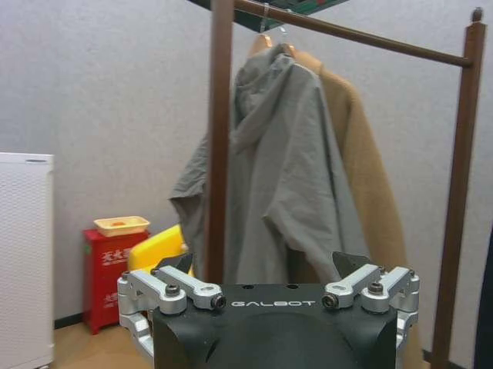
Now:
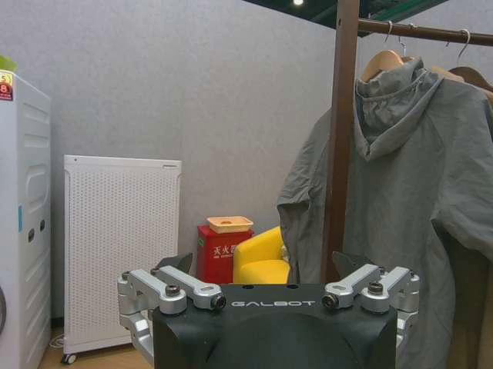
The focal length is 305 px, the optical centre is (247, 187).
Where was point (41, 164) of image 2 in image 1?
out of view
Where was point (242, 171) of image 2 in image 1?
[136, 166]
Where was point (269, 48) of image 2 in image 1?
[162, 32]
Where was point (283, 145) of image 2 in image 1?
[182, 138]
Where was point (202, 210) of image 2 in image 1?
[88, 211]
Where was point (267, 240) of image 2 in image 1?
[166, 240]
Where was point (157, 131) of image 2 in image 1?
[22, 118]
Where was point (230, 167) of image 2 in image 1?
[122, 162]
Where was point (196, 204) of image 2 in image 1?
[81, 205]
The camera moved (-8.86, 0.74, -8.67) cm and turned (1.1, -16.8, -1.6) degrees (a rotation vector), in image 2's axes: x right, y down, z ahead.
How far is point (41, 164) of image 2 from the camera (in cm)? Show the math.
Match in image 1: out of view, so can't triangulate
Depth ≈ 144.6 cm
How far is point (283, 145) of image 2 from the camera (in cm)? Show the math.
Match in image 1: (182, 138)
Lens distortion: small
Without the rotation = (182, 138) rotated by (-1.1, 16.8, 1.6) degrees = (274, 144)
Shift in x = 274 - 283 = -9 px, too small to triangulate
Depth ≈ 245.6 cm
